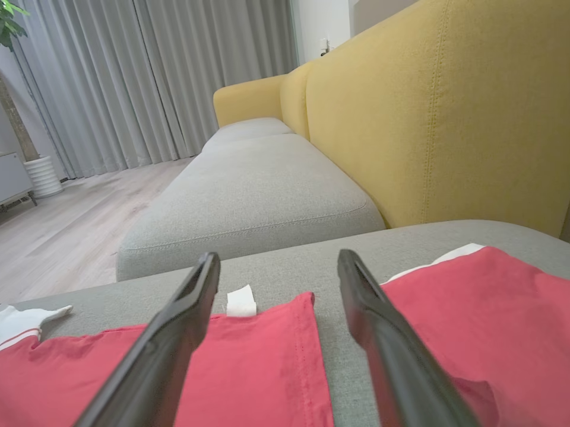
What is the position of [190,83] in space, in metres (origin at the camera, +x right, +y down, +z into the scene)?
(-1.049, -1.447, 3.324)

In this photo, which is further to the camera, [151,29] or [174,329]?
[151,29]

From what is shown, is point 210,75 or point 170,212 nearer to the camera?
point 170,212

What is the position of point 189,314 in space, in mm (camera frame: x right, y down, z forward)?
(-26, 28, 78)

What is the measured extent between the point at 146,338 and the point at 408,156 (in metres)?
0.53

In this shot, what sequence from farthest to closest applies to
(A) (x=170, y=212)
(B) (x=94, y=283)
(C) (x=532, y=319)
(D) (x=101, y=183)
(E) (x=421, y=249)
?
(D) (x=101, y=183), (B) (x=94, y=283), (A) (x=170, y=212), (E) (x=421, y=249), (C) (x=532, y=319)

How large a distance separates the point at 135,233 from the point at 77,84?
3577 millimetres

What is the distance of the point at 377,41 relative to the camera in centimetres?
61.2

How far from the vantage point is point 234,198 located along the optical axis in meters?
0.64

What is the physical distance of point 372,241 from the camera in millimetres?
381

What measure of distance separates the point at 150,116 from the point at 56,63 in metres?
1.07

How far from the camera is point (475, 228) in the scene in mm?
394

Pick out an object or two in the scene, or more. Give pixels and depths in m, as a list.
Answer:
- yellow backrest [453, 107]: 0.450 m

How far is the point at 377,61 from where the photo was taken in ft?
1.95

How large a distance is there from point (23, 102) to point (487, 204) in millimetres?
4235

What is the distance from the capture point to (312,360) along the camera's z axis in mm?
192

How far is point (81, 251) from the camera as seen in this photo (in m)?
1.43

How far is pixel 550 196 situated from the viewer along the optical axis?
0.51 metres
